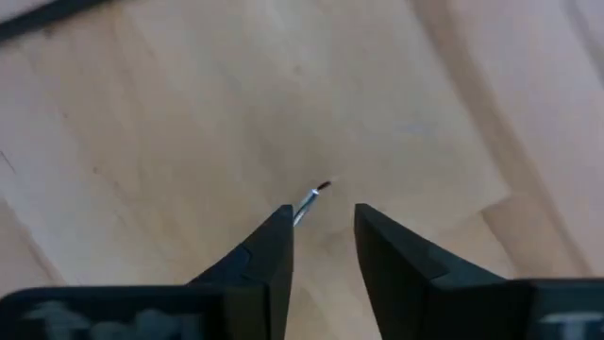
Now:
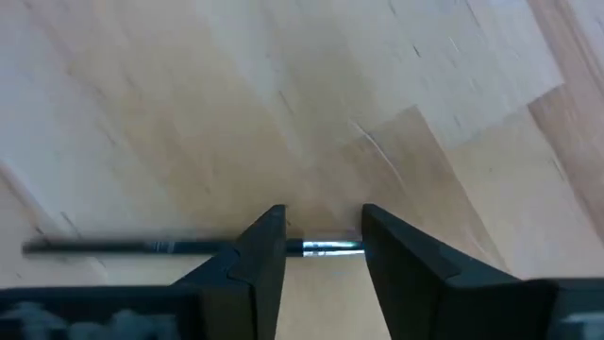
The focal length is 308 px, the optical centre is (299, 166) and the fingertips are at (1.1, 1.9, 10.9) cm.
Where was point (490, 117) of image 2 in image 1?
[447, 221]
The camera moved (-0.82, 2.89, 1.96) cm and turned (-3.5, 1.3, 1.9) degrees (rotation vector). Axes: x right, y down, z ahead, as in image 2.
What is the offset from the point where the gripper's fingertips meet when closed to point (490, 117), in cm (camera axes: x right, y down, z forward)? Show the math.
Same point in image 1: (447, 221)
Lens distortion: small
Without the rotation = (447, 221) rotated by (3.5, -1.3, -1.9) degrees = (439, 197)
Shift in y = 197 − 117 = 80 px
Pixels from centre = 197 − 166 = 31 px
Depth = (focal length × move down − pixels from centre × move ahead) / shift = (308 × 2.89 − 31 × 1.96) / 80 = (890.12 − 60.76) / 80 = 829.36 / 80 = 10.4 cm
Right of the camera = (x − centre x) × depth / focal length = (490 − 299) × 10.4 / 308 = 6.4 cm
Down from the camera = (y − centre y) × depth / focal length = (117 − 166) × 10.4 / 308 = -1.7 cm
From the fingertips = (right, down, depth) − fingertips = (6.4, -1.7, 10.4) − (1.1, 1.9, 10.9) = (5.3, -3.6, -0.5) cm
Between the fingers? no
